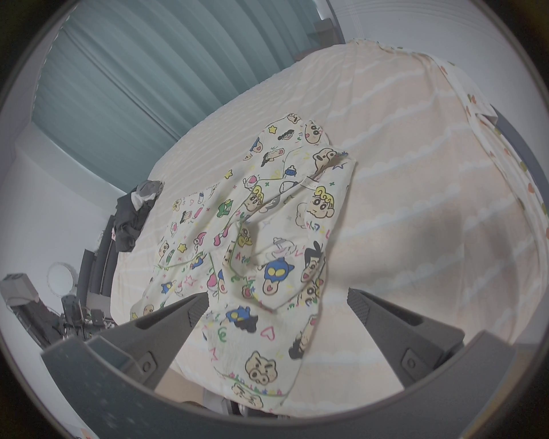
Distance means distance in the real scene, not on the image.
The direct distance between the spot at pixel (220, 176) and the spot at pixel (230, 214) works out to 167 millimetres.
Behind the spot at pixel (230, 214), at a greater camera distance, sits the spot at pixel (238, 117), by 289 millimetres.
In camera coordinates, the spot at pixel (306, 142) has a depth of 265 millimetres.
From the lens, the spot at pixel (220, 176) is about 399 millimetres away.
The front-to-back separation from the spot at pixel (348, 179) back to the spot at pixel (331, 121) is 51 millimetres.
From the viewpoint of this photo, the spot at pixel (266, 333) is 158 millimetres away.
The distance separating the spot at pixel (266, 333) and the spot at pixel (331, 121) is roughly 372 millimetres.
